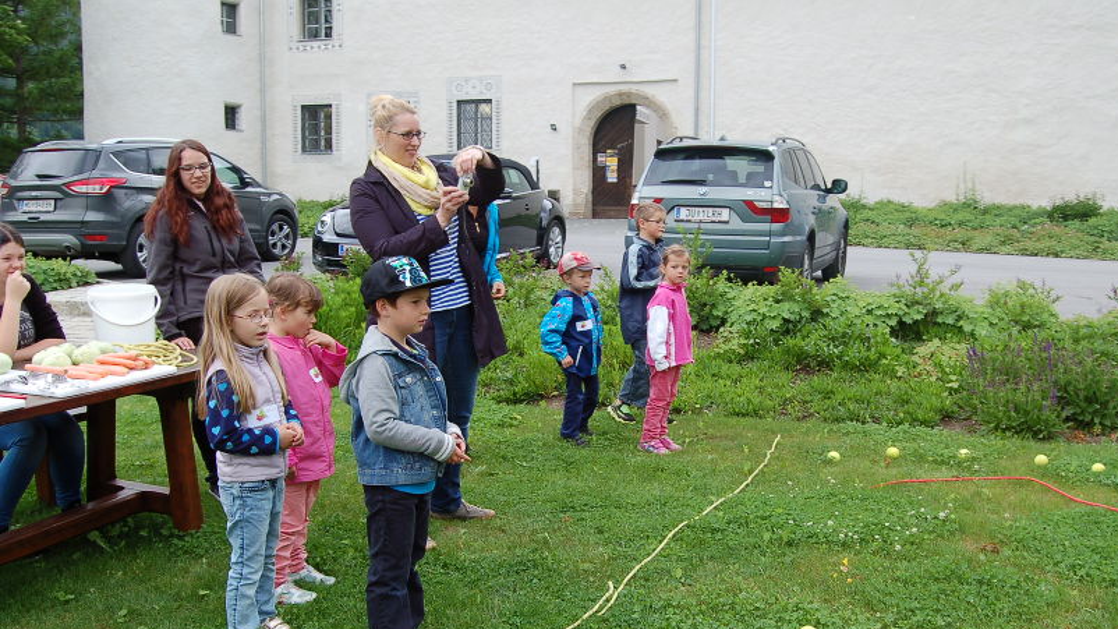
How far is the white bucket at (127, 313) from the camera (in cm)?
533.2
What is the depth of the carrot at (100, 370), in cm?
454.9
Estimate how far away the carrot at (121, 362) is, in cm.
469.1
